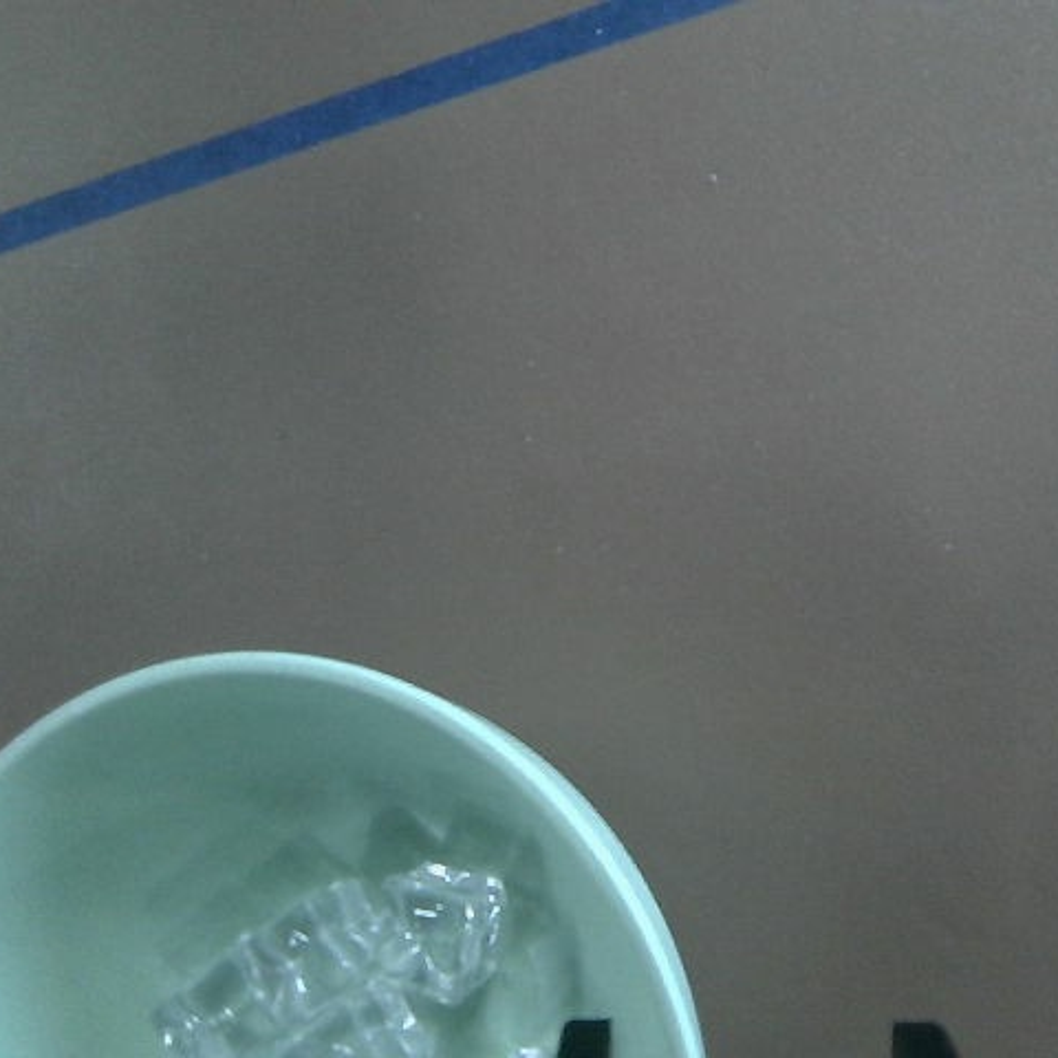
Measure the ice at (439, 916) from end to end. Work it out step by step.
Physical span ~ 2.4 cm
Opposite edges: (427, 996), (448, 866)
Span in the image = sqrt((448 - 427)**2 + (996 - 866)**2) = 132 px
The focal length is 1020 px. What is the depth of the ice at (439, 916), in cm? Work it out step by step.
Distance = focal length * physical span / span in the image = 1020 * 2.4 / 132 = 18.5 cm
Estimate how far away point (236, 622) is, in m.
0.214
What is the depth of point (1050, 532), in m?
0.182
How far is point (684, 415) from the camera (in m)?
0.199
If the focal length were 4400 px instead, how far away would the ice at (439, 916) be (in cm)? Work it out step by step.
Distance = focal length * physical span / span in the image = 4400 * 2.4 / 132 = 80.0 cm
